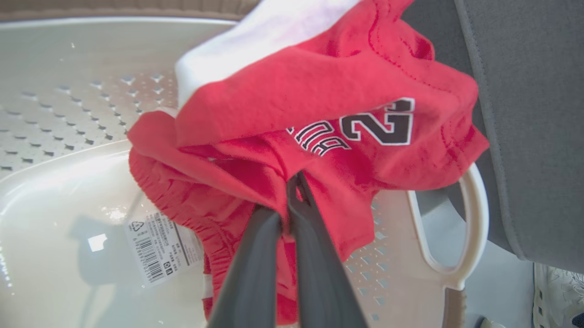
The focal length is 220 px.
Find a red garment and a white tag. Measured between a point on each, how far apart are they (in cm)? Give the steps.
Red garment: at (408, 161), depth ≈ 11.0 cm
White tag: at (165, 244), depth ≈ 19.4 cm
Difference in the image plane ≈ 18.6 cm
Depth difference = 19.4 - 11.0 = 8.4 cm
Total distance = sqrt(difference in the image plane^2 + depth difference^2) = sqrt(18.6^2 + 8.4^2) = 20.4 cm
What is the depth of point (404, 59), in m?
0.095
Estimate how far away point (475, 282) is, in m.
0.455
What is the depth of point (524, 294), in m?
0.548
